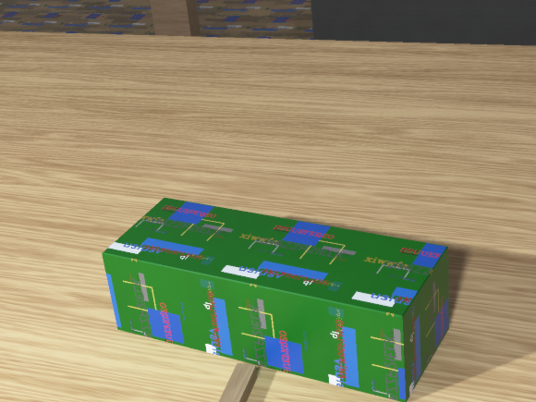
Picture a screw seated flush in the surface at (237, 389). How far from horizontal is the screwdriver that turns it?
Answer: Roughly 90 deg
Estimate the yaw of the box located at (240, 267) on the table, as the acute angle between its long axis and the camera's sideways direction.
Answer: Roughly 27 deg
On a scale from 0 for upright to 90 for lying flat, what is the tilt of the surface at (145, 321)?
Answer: Roughly 0 deg
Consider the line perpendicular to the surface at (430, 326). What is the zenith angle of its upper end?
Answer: Roughly 90 deg
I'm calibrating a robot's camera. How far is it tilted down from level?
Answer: Roughly 29 deg
